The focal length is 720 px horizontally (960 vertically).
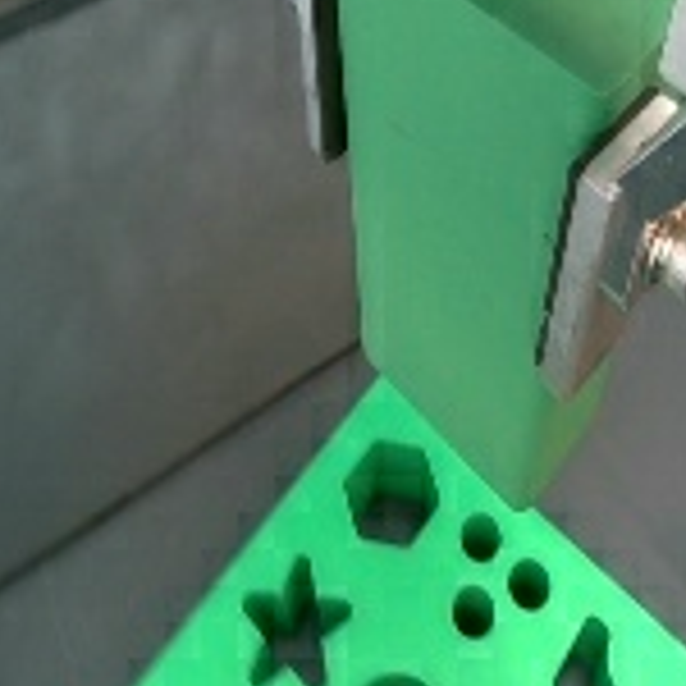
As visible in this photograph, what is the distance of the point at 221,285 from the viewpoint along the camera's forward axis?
0.46 m

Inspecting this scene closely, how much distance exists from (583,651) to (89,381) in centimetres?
31.0

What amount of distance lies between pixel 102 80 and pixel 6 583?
231 millimetres

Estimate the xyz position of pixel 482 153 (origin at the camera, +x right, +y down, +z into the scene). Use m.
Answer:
(0.028, -0.028, 0.142)

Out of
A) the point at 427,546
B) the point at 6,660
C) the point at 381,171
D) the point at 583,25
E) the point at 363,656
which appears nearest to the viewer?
the point at 583,25

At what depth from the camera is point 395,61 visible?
14.5 cm

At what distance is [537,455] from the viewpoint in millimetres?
183

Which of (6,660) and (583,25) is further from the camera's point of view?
(6,660)

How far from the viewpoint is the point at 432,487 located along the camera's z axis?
407mm

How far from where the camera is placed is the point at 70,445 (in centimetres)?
44.5

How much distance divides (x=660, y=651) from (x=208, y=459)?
284mm

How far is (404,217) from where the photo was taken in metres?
0.17

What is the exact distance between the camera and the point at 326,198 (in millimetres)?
480

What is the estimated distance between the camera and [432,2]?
0.13 meters

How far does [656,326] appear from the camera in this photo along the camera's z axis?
0.49m

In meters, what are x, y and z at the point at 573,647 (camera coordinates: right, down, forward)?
(0.125, 0.124, 0.375)

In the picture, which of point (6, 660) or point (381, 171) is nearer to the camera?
point (381, 171)

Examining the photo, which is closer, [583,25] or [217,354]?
[583,25]

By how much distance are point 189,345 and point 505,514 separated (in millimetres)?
212

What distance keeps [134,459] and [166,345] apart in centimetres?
5.7

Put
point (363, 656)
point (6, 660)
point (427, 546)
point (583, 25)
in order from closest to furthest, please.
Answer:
point (583, 25) < point (363, 656) < point (427, 546) < point (6, 660)

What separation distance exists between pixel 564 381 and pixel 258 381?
34.5 centimetres

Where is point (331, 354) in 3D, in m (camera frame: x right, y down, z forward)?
(-0.007, 0.006, 0.492)
